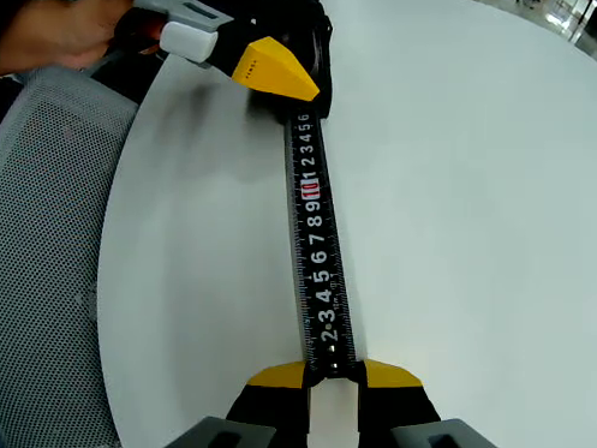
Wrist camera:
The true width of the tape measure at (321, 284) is 2.2 cm.
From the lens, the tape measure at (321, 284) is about 11.6 cm away.
